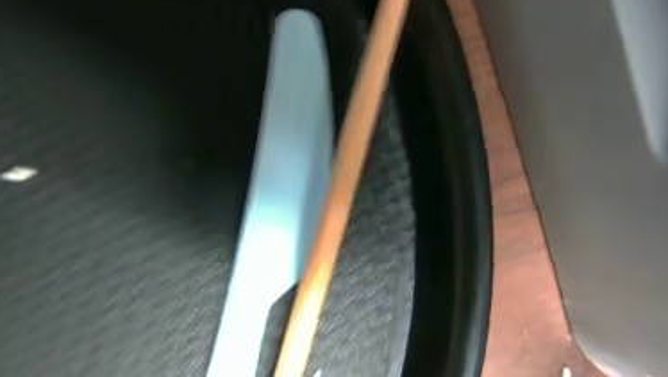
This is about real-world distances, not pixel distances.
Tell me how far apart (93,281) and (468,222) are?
0.353 feet

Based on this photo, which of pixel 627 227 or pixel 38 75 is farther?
pixel 38 75

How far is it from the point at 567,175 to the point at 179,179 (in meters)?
0.103

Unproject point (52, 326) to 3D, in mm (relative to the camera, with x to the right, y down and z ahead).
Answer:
(-85, 41, 163)

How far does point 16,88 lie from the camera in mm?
161

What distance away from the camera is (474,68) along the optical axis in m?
0.172

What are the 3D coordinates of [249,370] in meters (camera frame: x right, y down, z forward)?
(-0.025, 0.053, 0.162)

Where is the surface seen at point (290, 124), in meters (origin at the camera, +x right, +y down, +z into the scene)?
(-0.013, -0.018, 0.163)

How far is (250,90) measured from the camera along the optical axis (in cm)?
16.5

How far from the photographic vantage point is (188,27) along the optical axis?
163 mm

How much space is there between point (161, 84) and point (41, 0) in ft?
0.136

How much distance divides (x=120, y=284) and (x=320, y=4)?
3.87 inches

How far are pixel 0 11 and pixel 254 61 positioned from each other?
74 mm

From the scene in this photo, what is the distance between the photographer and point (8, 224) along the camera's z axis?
0.161m

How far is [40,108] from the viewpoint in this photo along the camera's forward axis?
6.34 inches

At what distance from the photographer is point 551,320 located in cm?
17.7

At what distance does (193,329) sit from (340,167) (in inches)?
2.52

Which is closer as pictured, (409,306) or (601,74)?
(601,74)

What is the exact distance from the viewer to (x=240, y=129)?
165 mm

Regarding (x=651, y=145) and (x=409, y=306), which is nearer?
(x=651, y=145)

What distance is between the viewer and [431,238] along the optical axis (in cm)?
16.4
